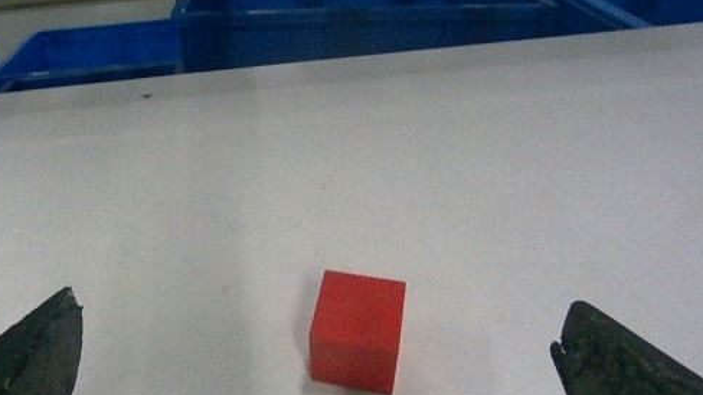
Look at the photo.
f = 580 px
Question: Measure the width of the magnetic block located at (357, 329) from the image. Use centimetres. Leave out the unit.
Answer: 3.5

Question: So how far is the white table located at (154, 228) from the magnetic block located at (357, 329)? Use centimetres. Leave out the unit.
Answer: 14.9

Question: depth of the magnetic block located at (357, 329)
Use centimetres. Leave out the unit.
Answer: 22.9

